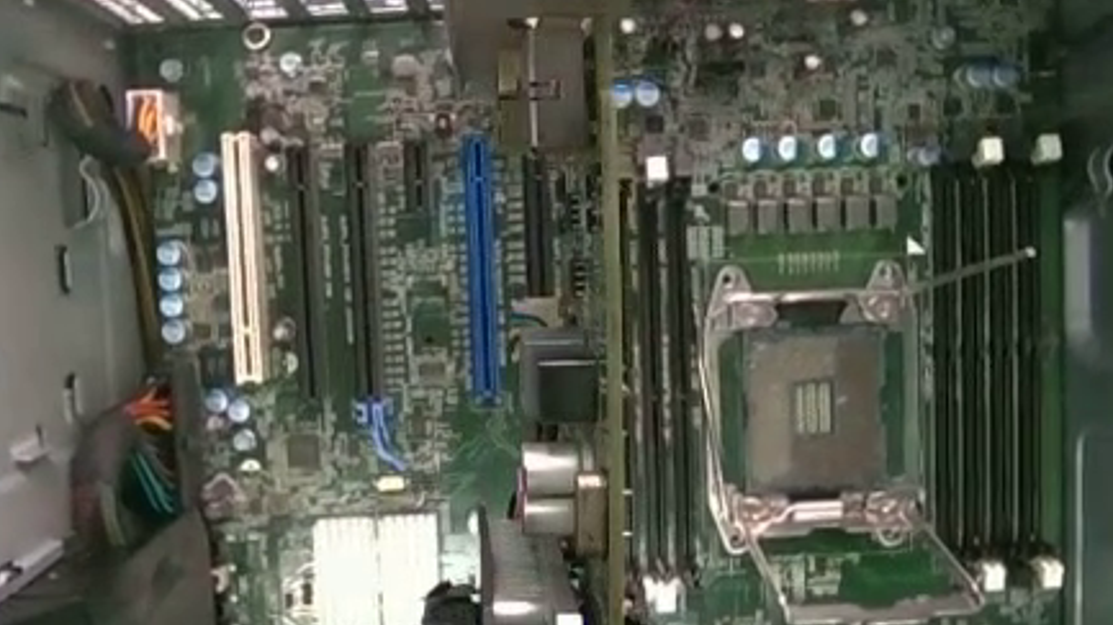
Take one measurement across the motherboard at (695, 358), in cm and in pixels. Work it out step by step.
Real size ≈ 30.6 cm
Edge pixels: (198, 381), (1058, 342)
Size in the image = sqrt((1058 - 198)^2 + (381 - 342)^2) = 861 px
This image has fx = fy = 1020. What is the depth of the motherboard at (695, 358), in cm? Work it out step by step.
Distance = focal length * real size / size in the image = 1020 * 30.6 / 861 = 36.3 cm
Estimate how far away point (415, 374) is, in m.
0.36
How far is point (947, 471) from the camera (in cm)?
36.0
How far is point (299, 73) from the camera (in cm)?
35.5
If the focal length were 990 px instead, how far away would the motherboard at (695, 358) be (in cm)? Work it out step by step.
Distance = focal length * real size / size in the image = 990 * 30.6 / 861 = 35.2 cm
